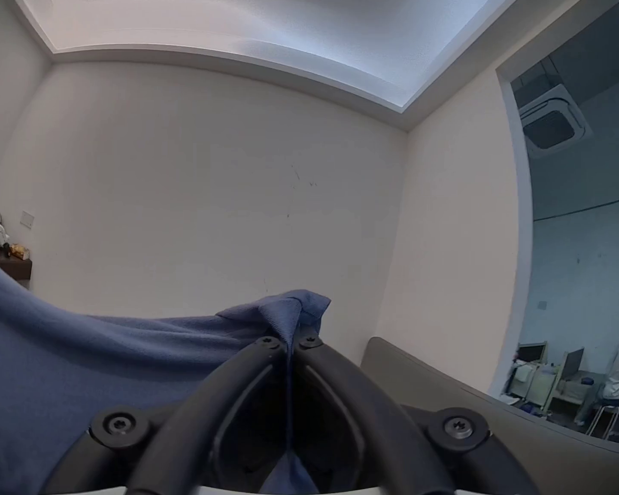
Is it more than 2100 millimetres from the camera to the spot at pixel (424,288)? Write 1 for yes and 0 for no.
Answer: 0
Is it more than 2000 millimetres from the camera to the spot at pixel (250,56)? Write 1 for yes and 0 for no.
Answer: 0
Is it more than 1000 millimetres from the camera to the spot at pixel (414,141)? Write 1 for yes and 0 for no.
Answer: 1
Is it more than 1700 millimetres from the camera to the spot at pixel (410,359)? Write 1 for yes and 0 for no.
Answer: 0
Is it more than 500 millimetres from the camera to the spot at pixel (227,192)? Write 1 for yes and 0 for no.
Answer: 1
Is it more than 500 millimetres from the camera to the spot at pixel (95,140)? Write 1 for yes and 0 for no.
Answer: 1
